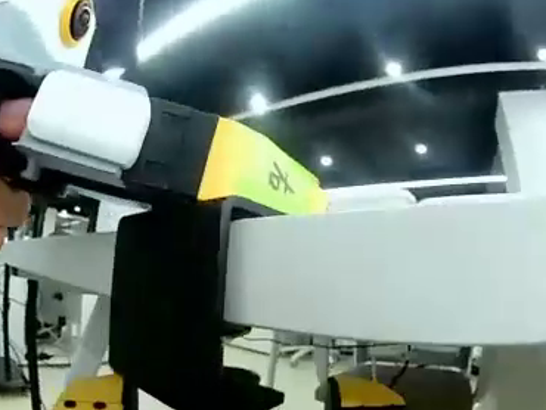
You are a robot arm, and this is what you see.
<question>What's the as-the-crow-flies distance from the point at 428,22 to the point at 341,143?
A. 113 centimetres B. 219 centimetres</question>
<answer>B</answer>
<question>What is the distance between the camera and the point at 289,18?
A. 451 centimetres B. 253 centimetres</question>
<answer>B</answer>
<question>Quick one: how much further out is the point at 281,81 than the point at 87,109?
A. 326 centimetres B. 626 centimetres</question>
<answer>A</answer>
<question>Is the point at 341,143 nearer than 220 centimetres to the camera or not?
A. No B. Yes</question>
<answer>A</answer>
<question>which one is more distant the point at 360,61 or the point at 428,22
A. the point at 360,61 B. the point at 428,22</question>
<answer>A</answer>
